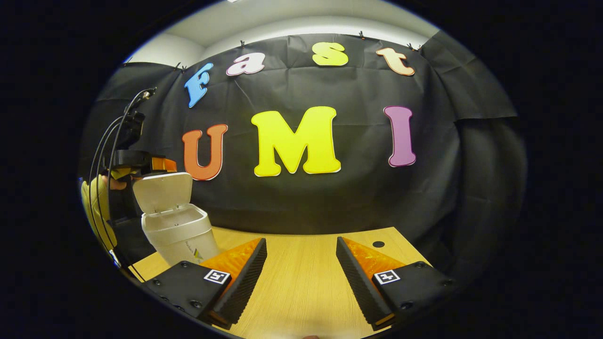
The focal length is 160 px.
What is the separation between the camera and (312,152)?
0.611 metres

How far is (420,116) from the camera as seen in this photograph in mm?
522

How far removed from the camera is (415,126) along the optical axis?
0.535 m

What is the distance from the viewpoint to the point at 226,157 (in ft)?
2.156

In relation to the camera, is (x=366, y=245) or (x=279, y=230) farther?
(x=279, y=230)

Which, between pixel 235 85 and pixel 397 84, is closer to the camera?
pixel 397 84

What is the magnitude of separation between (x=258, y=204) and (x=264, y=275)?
36.6 centimetres

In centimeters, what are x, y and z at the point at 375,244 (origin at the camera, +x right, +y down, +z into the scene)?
(32.1, 35.8, 54.8)

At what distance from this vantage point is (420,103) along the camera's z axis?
51.1 cm

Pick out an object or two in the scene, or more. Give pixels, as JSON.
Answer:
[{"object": "white lid", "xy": [162, 190]}, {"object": "bin", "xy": [178, 235]}]

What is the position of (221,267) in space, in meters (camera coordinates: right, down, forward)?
(-0.062, 0.080, 0.078)

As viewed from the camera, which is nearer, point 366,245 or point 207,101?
point 366,245

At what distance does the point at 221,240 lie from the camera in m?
0.607

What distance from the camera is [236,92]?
2.119 feet

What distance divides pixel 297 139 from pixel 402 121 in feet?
1.624

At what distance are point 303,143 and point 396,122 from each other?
0.443 m

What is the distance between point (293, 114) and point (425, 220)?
3.109 feet

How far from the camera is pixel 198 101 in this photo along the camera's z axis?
2.225 feet
